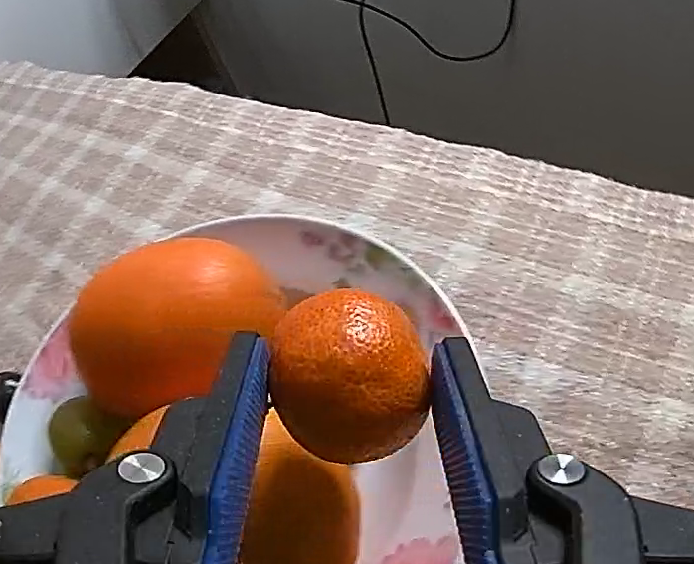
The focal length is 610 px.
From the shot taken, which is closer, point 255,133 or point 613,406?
point 613,406

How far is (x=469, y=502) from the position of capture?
0.277 feet

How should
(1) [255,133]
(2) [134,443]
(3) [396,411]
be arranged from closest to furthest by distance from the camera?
1. (3) [396,411]
2. (2) [134,443]
3. (1) [255,133]

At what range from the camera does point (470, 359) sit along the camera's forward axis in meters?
0.114

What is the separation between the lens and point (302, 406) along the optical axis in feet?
0.400

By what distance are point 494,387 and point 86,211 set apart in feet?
0.765

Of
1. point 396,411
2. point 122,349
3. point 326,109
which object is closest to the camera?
point 396,411

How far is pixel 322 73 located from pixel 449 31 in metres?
0.184

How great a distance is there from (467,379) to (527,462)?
0.024 metres

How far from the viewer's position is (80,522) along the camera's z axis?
6.9 cm

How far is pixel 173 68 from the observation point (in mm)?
723

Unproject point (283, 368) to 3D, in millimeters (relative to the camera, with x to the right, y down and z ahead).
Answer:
(-13, 18, 124)

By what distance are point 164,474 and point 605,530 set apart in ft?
0.193

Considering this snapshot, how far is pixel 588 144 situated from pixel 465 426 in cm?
55.6

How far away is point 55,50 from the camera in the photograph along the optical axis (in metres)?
0.531

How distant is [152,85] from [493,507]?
358 mm

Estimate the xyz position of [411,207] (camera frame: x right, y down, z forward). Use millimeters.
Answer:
(28, -32, 263)

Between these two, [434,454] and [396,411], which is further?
[434,454]

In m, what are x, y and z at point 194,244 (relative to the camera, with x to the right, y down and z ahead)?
(-0.049, -0.012, 0.194)

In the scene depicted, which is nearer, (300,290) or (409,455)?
(409,455)

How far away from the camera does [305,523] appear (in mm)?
145

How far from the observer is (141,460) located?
8.2 centimetres

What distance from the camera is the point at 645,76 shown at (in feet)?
1.570
